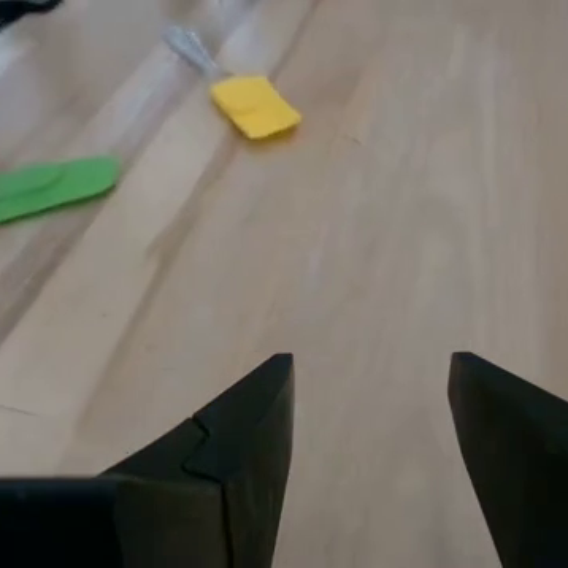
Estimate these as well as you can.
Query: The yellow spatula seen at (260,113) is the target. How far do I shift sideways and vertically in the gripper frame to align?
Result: left 4.2 cm and up 4.6 cm
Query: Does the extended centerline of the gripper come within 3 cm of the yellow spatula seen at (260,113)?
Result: no
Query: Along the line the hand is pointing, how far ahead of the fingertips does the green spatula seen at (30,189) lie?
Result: 14.4 cm
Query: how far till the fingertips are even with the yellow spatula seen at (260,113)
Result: 18.2 cm
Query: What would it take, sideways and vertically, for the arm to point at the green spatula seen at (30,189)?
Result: left 14.6 cm and up 1.4 cm
